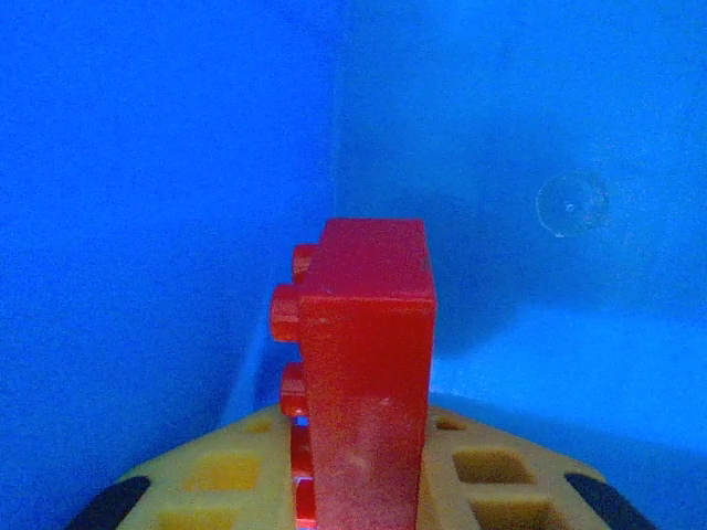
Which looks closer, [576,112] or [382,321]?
[382,321]

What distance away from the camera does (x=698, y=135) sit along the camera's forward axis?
9.6cm

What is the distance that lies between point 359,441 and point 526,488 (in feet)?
0.081

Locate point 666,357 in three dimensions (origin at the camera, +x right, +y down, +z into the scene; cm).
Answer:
(8.1, 2.3, 10.9)

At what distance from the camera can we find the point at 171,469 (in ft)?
0.214

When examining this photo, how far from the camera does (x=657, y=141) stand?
9.9 centimetres

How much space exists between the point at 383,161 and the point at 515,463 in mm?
81

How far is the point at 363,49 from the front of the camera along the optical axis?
11.5 cm

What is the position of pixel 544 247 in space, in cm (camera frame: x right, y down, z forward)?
(5.1, -0.5, 11.2)

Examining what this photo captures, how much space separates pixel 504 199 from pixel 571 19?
0.043m

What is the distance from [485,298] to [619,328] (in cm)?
3.4

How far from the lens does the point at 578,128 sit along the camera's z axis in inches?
4.08

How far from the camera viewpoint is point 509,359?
12.2cm

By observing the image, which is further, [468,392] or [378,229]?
[468,392]

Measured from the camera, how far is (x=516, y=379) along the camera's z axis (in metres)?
0.123

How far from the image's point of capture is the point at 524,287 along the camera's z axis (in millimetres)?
117

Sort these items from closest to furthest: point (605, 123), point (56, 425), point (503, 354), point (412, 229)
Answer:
point (56, 425) → point (412, 229) → point (605, 123) → point (503, 354)

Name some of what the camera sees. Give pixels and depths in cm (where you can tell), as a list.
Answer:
- blue walls [166, 166]
- red lego [365, 353]: 6.1 cm
